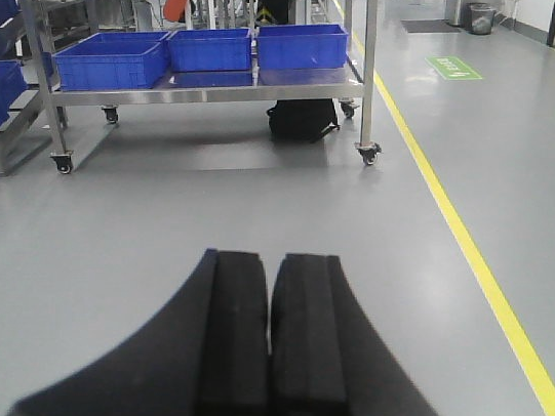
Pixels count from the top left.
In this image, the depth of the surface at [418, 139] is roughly 2.6 m.
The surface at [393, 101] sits 3.2 m from the camera.
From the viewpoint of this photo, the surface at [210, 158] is 2.5 m away.
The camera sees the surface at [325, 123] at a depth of 2.6 m.
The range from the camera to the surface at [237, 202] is 2.1 m.
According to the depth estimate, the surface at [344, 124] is 2.9 m from the camera.
